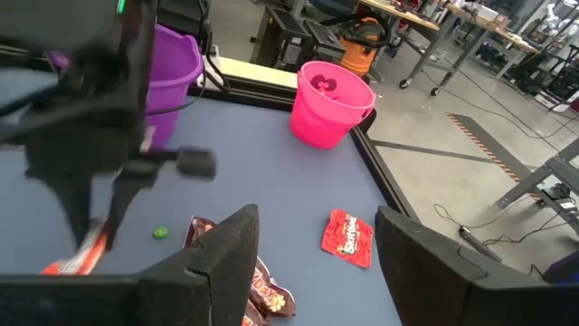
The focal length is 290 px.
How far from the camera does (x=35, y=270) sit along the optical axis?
0.268 m

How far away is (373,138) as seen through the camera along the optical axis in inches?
95.87

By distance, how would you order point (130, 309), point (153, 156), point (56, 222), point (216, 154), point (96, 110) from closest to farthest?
point (130, 309) < point (96, 110) < point (153, 156) < point (56, 222) < point (216, 154)

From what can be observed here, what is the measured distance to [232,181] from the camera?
0.431 m

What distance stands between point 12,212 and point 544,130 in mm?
5871

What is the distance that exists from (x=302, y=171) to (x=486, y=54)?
6.879 m

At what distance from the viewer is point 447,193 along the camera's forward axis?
2217 mm

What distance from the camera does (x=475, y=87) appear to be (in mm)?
4878

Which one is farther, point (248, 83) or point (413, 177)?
point (413, 177)

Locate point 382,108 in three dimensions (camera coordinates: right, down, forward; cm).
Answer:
(90.8, -57.1, 293.1)

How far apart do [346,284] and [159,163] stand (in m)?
0.274

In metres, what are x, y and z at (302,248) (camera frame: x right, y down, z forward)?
(0.015, 0.111, 0.391)

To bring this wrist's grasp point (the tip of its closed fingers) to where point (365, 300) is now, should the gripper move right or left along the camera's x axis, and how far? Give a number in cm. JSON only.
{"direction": "right", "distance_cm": 8.2}

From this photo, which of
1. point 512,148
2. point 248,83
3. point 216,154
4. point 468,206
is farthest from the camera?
point 512,148

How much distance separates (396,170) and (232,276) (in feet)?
7.452

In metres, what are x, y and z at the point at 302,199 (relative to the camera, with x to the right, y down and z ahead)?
(0.017, 0.054, 0.457)

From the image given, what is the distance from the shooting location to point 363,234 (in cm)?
43.5

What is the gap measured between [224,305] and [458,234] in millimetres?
2195

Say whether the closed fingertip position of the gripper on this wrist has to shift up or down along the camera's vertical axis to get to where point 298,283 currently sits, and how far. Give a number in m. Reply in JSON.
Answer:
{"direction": "down", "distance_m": 0.125}

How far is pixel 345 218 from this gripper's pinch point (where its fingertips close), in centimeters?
34.3

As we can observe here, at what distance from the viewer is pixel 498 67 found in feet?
18.627

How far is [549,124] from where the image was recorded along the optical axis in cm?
480.5

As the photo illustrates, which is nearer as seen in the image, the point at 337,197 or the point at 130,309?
the point at 130,309

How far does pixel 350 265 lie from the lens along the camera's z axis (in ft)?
1.312

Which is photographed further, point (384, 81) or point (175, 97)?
point (384, 81)

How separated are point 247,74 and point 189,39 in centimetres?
26.2

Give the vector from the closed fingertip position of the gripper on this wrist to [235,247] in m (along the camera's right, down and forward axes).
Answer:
(-0.024, 0.002, -0.036)
